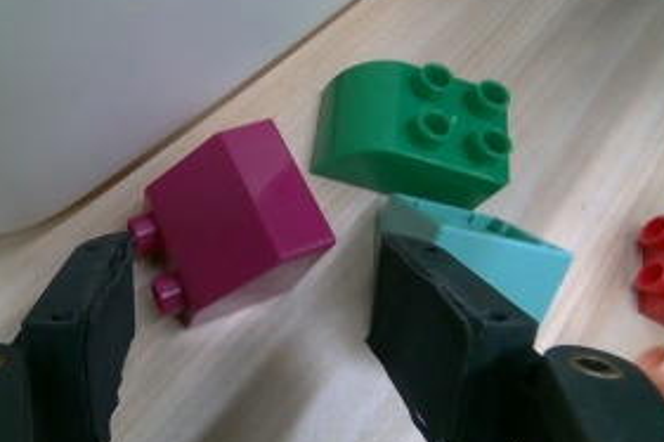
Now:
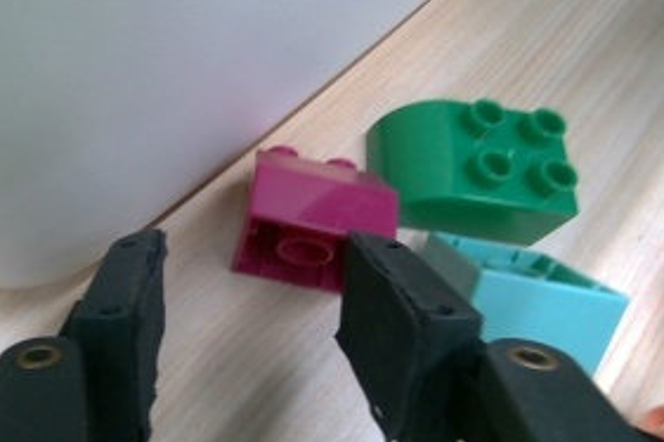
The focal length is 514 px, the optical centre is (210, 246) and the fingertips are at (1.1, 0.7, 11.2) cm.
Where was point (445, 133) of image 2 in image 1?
[394, 92]
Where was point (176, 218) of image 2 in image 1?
[138, 178]
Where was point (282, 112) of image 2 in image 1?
[243, 77]
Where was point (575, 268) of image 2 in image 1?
[525, 230]
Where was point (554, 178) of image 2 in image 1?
[490, 145]
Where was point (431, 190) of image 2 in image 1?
[374, 143]
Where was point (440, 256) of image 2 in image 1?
[403, 213]
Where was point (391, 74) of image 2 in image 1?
[356, 41]
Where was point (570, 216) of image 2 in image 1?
[505, 182]
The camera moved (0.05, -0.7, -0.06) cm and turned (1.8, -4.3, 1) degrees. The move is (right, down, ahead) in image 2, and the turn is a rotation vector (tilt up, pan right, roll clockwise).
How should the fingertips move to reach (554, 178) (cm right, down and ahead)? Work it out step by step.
Same point in image 1: (490, 145)
Lens distortion: small
With the camera's turn undone = (490, 145) rotated by (-1.8, 4.3, -1) degrees = (539, 152)
Disparity in y = 152 - 178 = -26 px
Pixels from centre = 152 - 246 = -94 px
Depth = (focal length * move down - pixels from centre * move ahead) / disparity = (514 * (-0.7) - (-94) * (-0.06)) / (-26) = (-359.8 - 5.64) / (-26) = -365.44 / (-26) = 14.1 cm
Right of the camera: about 9.6 cm
Down from the camera: about -1.9 cm
Offset = (right, down, depth) - fingertips = (9.6, -1.9, 14.1) - (1.1, 0.7, 11.2) = (8.5, -2.6, 2.9) cm
If I closed now, would that point be between the fingertips? no
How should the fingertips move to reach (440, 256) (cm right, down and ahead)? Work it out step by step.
Same point in image 1: (403, 213)
Lens distortion: small
With the camera's turn undone = (403, 213) rotated by (-1.8, 4.3, -1) degrees = (448, 225)
Disparity in y = 225 - 256 = -31 px
Pixels from centre = 225 - 246 = -21 px
Depth = (focal length * move down - pixels from centre * move ahead) / disparity = (514 * (-0.7) - (-21) * (-0.06)) / (-31) = (-359.8 - 1.26) / (-31) = -361.06 / (-31) = 11.6 cm
Right of the camera = (x - centre x) * depth / focal length = (440 - 210) * 11.6 / 514 = 5.2 cm
Down from the camera = (y - centre y) * depth / focal length = (256 - 246) * 11.6 / 514 = 0.2 cm
Offset = (right, down, depth) - fingertips = (5.2, 0.2, 11.6) - (1.1, 0.7, 11.2) = (4.1, -0.5, 0.4) cm
If I closed now, would that point be between the fingertips? maybe
